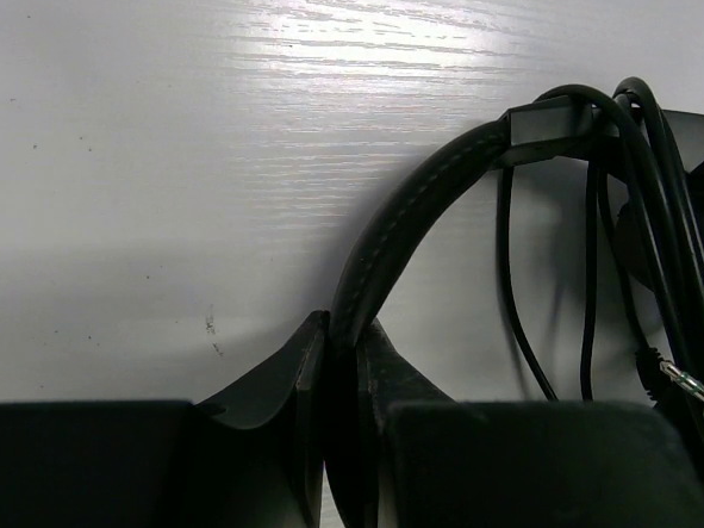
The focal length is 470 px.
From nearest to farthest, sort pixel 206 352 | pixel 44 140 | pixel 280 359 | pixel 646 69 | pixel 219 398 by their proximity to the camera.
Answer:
pixel 219 398 < pixel 280 359 < pixel 44 140 < pixel 206 352 < pixel 646 69

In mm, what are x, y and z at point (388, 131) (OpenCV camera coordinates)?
(12, -42, 148)

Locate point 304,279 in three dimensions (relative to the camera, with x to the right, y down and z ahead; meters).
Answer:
(-0.015, 0.005, 0.149)

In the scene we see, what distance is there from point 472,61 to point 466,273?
2.76 inches

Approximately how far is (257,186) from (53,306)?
6.7 cm

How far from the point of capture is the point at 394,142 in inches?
5.86

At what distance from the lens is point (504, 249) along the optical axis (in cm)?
16.3

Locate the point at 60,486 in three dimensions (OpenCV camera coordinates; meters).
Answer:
(-0.019, 0.015, 0.031)

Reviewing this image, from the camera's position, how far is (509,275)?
0.166 m

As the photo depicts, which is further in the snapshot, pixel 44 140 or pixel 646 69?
pixel 646 69

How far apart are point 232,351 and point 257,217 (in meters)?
0.043

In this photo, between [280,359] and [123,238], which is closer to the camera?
[280,359]

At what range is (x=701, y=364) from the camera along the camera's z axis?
0.104m

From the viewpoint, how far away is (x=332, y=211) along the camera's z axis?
148mm

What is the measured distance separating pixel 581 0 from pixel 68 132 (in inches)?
6.53

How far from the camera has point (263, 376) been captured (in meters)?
0.092

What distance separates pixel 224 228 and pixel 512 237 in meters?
0.099

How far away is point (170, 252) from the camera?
0.138 meters

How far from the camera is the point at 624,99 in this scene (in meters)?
0.122

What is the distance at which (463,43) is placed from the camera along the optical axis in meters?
0.149

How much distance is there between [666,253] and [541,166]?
6.4cm

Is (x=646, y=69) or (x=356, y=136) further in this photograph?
(x=646, y=69)

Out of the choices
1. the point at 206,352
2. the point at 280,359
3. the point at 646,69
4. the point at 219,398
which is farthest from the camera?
the point at 646,69
